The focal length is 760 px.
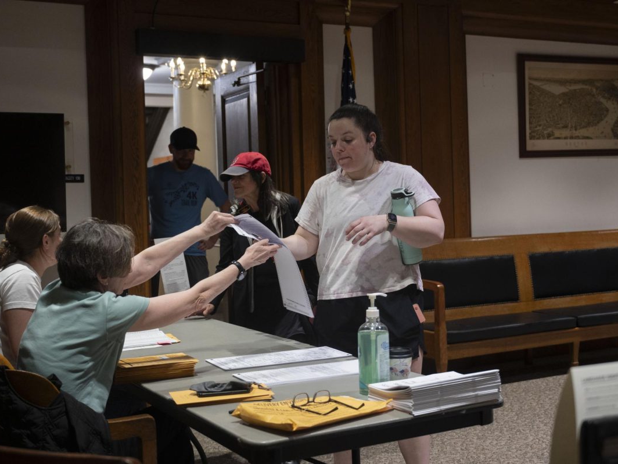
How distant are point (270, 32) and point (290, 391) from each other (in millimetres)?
4194

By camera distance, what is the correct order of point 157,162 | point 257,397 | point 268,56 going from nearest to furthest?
point 257,397, point 268,56, point 157,162

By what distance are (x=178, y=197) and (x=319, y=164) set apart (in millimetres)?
1153

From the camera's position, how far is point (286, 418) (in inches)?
70.0

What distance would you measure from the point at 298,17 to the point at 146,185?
1809 millimetres

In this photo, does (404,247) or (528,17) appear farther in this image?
(528,17)

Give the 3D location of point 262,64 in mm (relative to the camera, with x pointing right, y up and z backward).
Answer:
(-382, 1367, -6197)

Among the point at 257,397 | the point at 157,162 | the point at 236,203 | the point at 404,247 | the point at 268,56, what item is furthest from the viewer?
the point at 157,162

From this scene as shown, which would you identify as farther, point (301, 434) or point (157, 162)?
point (157, 162)

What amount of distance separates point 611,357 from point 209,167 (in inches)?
208

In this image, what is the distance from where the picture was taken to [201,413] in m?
1.95

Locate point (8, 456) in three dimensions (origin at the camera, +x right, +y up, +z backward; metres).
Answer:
(-0.68, -0.50, -1.70)

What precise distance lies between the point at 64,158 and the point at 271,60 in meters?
1.72

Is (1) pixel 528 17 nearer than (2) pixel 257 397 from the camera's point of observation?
No

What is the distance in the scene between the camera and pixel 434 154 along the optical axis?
6.43 metres

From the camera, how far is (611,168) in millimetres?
7468

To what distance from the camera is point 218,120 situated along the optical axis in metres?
7.04

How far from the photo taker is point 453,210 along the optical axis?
651 cm

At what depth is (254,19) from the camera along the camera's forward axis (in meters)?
5.79

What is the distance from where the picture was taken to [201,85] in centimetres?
887

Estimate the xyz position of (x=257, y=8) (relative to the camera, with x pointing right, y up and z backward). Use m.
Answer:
(-0.39, 1.70, -5.80)

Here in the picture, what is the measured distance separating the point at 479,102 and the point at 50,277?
13.0ft

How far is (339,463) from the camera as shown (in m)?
2.84
